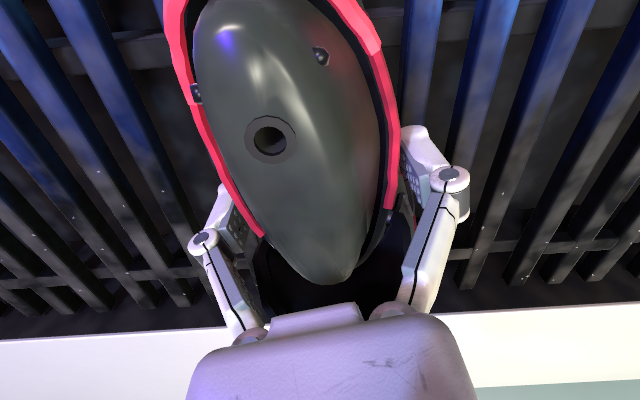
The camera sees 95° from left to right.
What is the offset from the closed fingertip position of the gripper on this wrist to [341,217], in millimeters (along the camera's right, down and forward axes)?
(5, 14, -51)

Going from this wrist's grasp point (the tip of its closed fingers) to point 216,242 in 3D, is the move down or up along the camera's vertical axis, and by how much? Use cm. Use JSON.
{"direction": "down", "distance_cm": 2.5}

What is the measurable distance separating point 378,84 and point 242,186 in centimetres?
5.3

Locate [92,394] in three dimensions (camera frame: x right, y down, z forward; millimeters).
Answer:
(-307, 262, 396)

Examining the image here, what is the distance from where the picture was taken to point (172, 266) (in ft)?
0.91

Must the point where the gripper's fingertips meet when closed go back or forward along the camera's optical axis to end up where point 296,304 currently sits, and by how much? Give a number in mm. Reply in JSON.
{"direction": "back", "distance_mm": 19}

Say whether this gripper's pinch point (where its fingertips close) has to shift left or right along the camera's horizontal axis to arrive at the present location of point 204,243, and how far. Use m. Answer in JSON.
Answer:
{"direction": "left", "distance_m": 0.042}

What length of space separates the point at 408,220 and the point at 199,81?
0.413 feet

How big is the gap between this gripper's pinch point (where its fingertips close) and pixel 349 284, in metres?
0.05

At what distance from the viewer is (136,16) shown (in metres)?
0.20

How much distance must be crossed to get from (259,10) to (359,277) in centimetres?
9.3

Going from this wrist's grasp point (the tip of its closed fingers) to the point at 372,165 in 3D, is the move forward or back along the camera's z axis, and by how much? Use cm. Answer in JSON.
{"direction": "back", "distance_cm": 3.3}

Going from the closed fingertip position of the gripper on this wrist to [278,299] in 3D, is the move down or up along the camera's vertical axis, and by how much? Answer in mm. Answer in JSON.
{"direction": "down", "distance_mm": 46}

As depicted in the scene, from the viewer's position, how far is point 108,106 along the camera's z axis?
0.18 m

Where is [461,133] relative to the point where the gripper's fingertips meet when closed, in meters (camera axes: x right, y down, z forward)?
(0.093, -0.034, 0.064)

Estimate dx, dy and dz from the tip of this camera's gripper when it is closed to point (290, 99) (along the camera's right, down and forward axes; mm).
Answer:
(-6, -10, -71)

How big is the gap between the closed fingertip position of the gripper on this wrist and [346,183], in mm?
56

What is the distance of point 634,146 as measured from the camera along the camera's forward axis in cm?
20.6

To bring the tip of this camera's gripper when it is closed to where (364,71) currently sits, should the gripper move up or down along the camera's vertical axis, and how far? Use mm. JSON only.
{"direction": "up", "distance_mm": 30}

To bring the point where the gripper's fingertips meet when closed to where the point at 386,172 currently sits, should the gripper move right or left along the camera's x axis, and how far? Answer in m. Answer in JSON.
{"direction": "right", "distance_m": 0.022}
